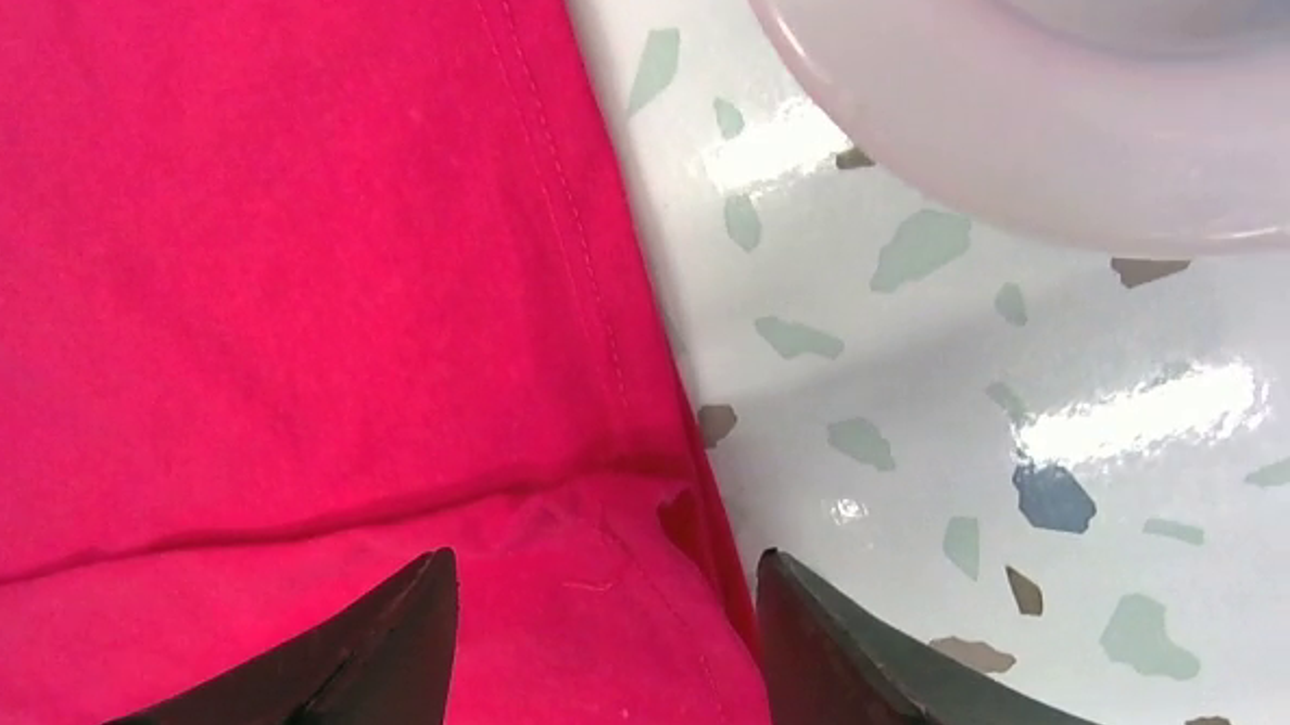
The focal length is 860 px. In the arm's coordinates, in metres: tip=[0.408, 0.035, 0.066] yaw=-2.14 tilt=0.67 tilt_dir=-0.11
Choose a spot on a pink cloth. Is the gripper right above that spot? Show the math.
Pink cloth: pixel (279, 313)
Spot straight below the gripper: (679, 491)
Offset right in the picture ~ -0.106 m
Offset up in the picture ~ 0.037 m
Picture right, in the arm's axes = (cos(yaw), sin(yaw)) = (cos(-2.14), sin(-2.14)) = (-0.539, -0.842)
Picture up, in the arm's axes = (-sin(yaw), cos(yaw)) = (0.842, -0.539)
Move = offset right * picture right + offset up * picture up = -0.106 * (-0.539, -0.842) + 0.037 * (0.842, -0.539) = (0.088, 0.069) m
New position = tip + move = (0.408, 0.035) + (0.088, 0.069) = (0.496, 0.104) m
Distance to move = sqrt(0.088**2 + 0.069**2) = 0.112 m
Lined up (within 0.02 m)? 0.112 >= 0.02, so no
